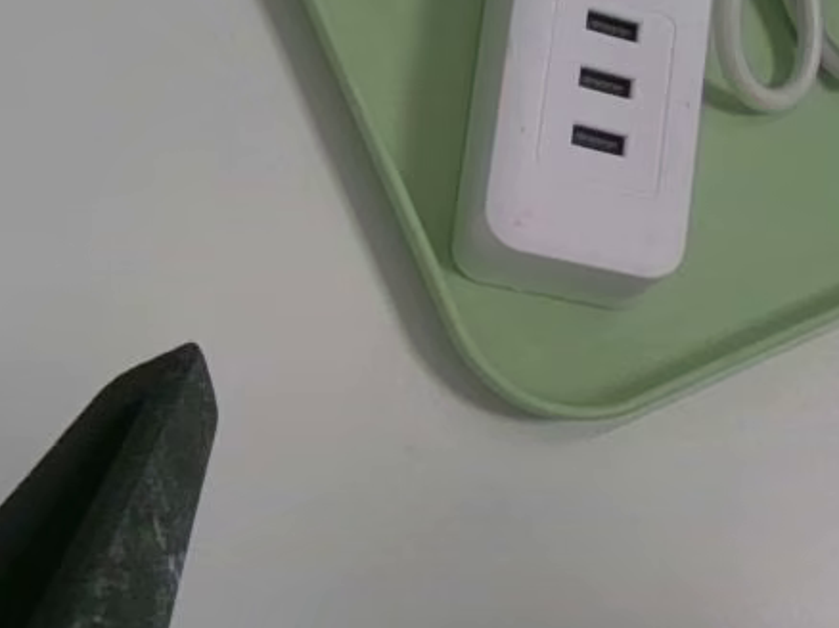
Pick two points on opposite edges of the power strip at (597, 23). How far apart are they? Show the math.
Actual span ≈ 5.2 cm
Edges: (487, 10), (707, 37)
Span in the image = sqrt((707 - 487)^2 + (37 - 10)^2) = 222 px
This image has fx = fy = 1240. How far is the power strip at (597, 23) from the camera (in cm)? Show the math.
Depth = focal length * actual span / span in the image = 1240 * 5.2 / 222 = 29.0 cm
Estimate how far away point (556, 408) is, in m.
0.288
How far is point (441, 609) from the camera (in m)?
0.289
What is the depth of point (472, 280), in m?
0.297
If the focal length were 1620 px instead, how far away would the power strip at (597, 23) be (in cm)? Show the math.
Depth = focal length * actual span / span in the image = 1620 * 5.2 / 222 = 37.9 cm
